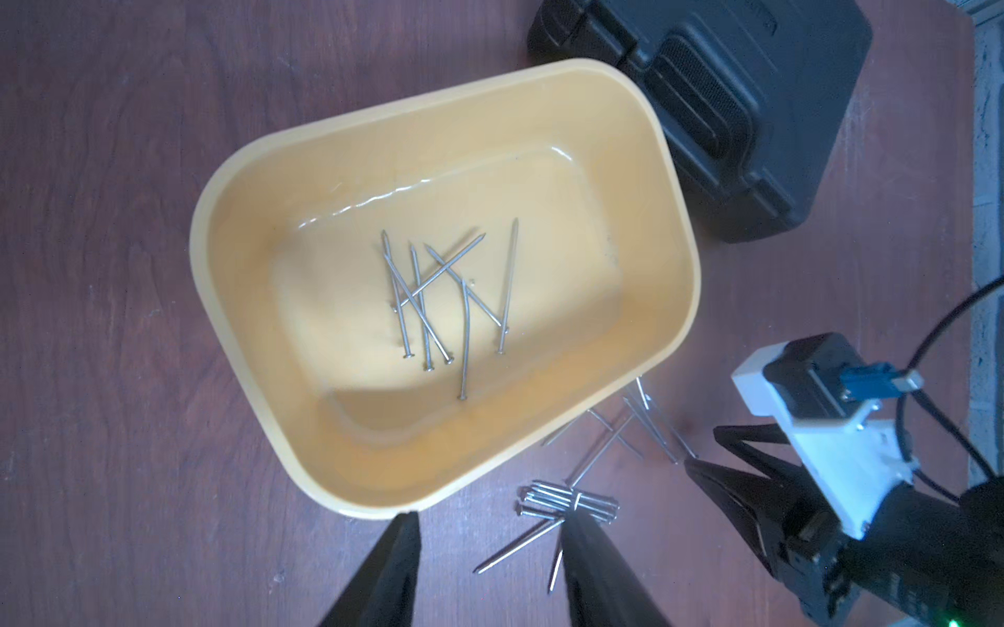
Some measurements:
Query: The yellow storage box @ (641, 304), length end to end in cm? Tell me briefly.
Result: close to 24.6 cm
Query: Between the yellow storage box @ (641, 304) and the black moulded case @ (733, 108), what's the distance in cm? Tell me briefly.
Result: approx 13.5 cm
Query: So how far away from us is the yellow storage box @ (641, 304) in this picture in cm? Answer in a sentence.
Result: It's about 24.5 cm away.
